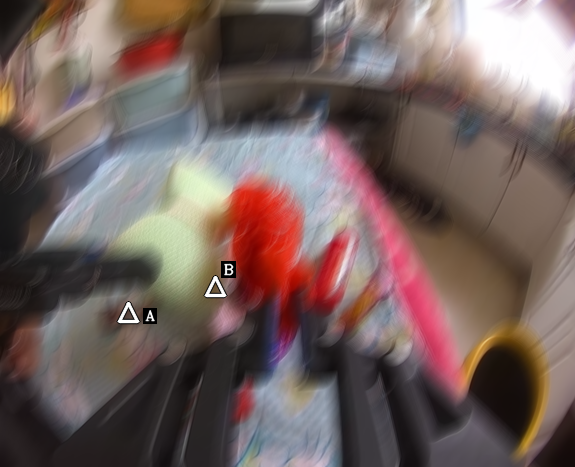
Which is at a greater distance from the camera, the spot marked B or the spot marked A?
The farther one is the spot marked A.
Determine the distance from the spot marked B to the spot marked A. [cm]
approx 15.9 cm
